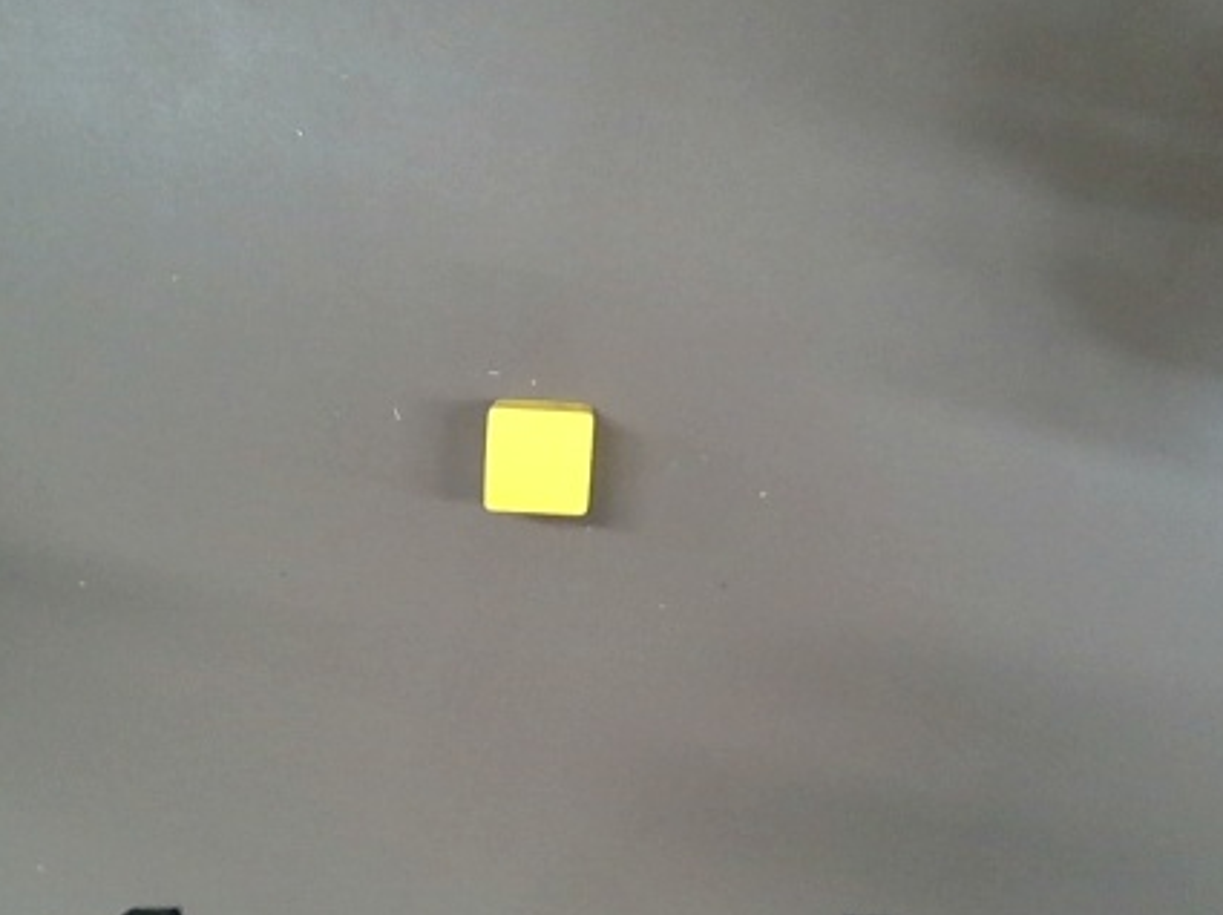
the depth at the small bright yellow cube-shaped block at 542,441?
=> 52.3 cm.
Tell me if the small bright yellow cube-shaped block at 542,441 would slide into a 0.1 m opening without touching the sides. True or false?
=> True.
